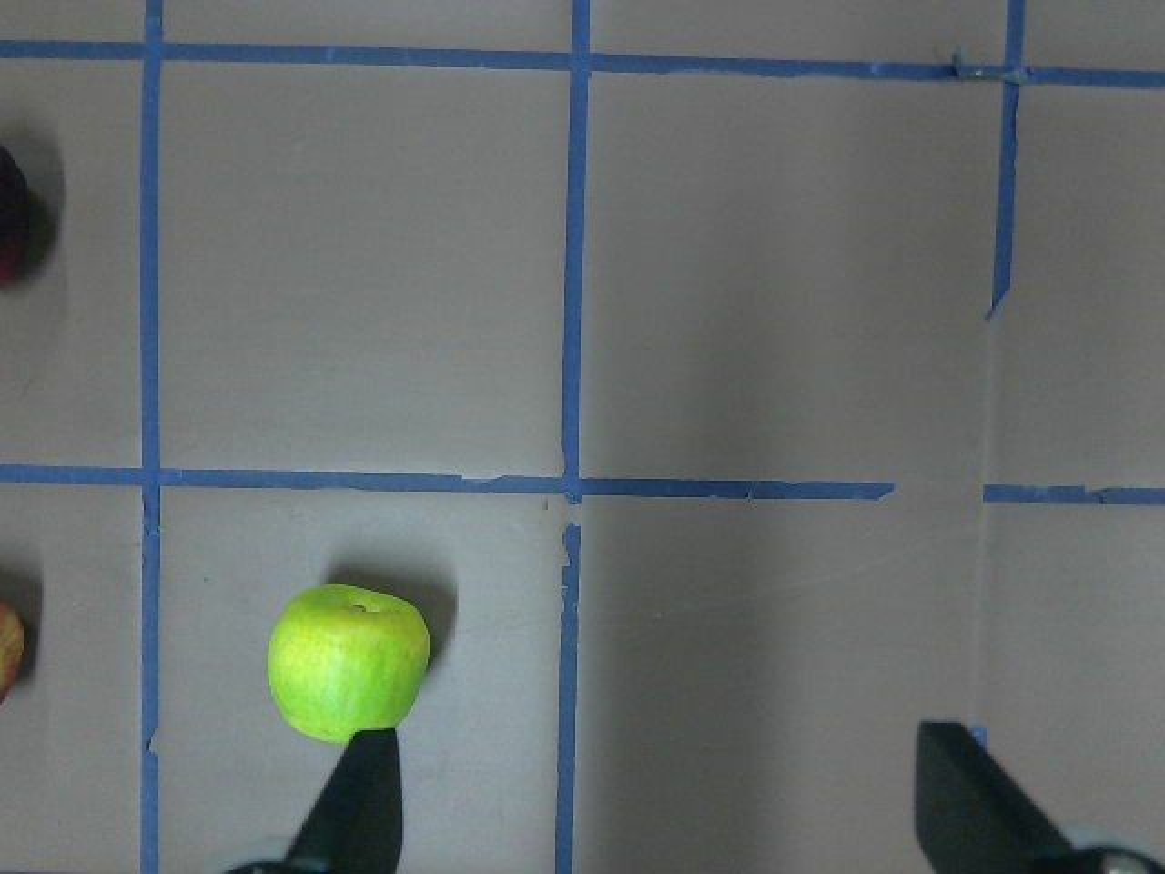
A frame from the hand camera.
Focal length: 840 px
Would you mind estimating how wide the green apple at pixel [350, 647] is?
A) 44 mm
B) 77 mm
B
